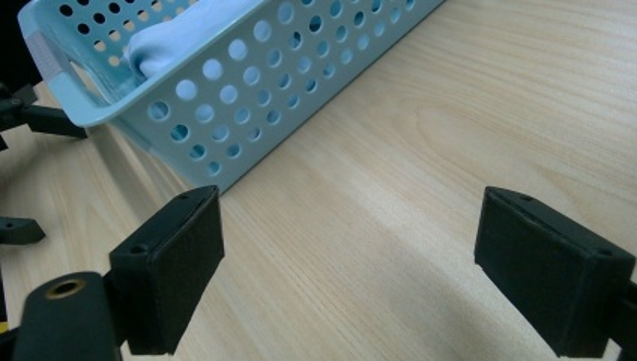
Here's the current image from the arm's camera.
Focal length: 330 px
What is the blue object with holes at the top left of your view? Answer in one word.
Basket
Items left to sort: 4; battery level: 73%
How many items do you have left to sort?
4 items
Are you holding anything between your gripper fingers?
No, nothing.
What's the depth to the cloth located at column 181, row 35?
~19.7 cm
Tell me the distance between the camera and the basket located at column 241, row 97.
~16.6 cm
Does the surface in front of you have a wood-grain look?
Yes, it does.
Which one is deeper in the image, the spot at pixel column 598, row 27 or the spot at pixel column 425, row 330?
the spot at pixel column 598, row 27
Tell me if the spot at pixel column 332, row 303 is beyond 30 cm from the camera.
no
